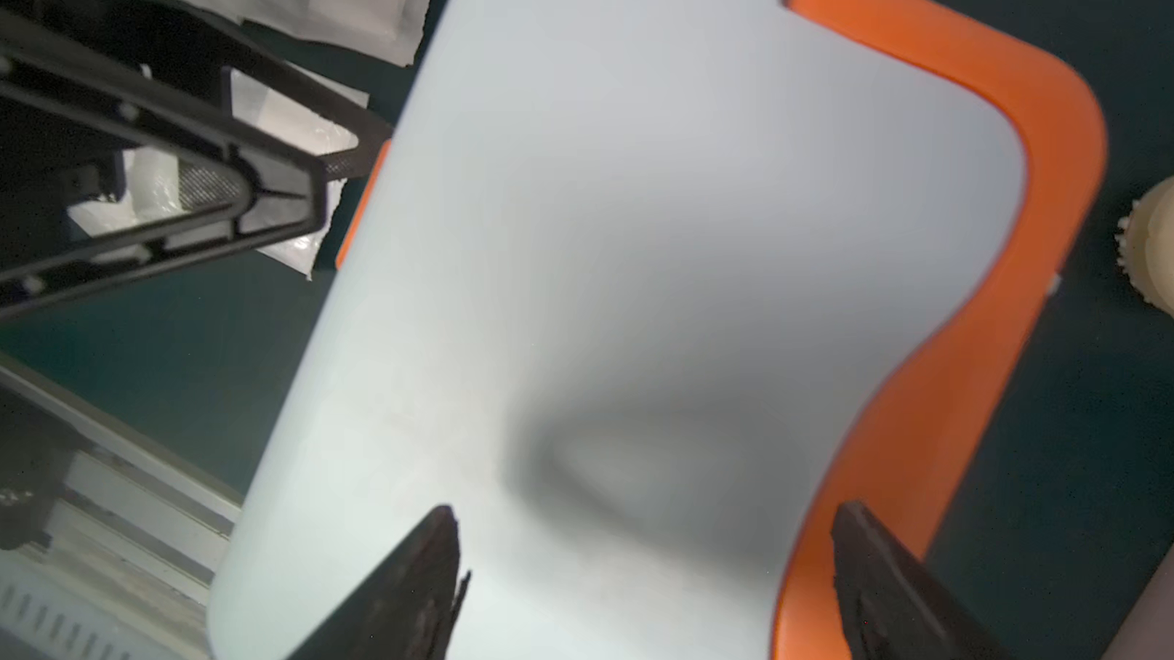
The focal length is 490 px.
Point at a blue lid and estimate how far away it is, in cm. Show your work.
Pixel: (682, 208)
Edge pixels: (354, 236), (956, 490)
Size in pixels = sqrt((956 - 354)^2 + (490 - 236)^2) = 653 px
Physical size ≈ 14.6 cm
Distance from the camera = focal length * physical size / size in pixels = 490 * 14.6 / 653 = 11.0 cm
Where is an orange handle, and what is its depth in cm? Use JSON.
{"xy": [1065, 130], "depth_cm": 10.5}
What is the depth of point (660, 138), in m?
0.111
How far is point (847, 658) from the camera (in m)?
0.108
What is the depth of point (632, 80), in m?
0.112
